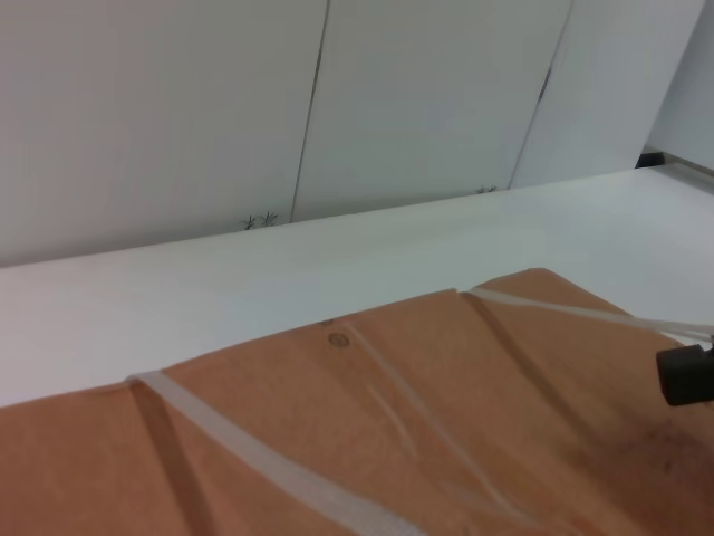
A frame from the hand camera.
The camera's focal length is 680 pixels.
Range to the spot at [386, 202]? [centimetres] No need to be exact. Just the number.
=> 97
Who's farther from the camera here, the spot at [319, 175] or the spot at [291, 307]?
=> spot at [319, 175]
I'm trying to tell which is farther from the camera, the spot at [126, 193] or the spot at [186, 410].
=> spot at [126, 193]
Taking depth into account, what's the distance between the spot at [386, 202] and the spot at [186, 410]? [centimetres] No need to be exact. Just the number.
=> 53
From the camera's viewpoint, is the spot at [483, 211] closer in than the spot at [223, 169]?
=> nope
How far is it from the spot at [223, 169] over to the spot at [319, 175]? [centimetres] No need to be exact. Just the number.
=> 14
